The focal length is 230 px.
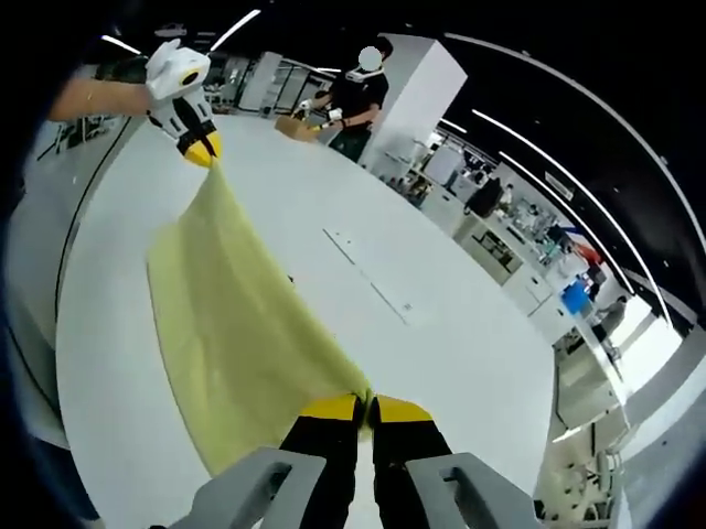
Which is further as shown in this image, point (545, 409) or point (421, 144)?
point (421, 144)

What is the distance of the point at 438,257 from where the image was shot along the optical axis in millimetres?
705

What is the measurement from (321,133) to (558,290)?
2361 mm

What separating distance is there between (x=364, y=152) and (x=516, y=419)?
9.155ft

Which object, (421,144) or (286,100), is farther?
(286,100)

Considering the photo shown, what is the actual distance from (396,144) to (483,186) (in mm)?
1153

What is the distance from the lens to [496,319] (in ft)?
1.998

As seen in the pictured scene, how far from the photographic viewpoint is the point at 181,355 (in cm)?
19.0

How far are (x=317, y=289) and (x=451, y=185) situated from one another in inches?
88.79

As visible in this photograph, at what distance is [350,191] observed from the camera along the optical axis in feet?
2.562

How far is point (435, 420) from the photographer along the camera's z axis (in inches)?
11.40

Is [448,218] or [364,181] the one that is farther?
[448,218]

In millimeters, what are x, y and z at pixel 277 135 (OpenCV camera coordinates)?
(-479, -857, 1053)

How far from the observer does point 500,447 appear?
28.7cm

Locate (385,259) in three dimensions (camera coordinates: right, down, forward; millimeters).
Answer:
(54, -63, 543)

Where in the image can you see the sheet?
[237,331]

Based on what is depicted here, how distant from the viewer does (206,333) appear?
209mm

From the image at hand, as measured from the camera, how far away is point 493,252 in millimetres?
4089
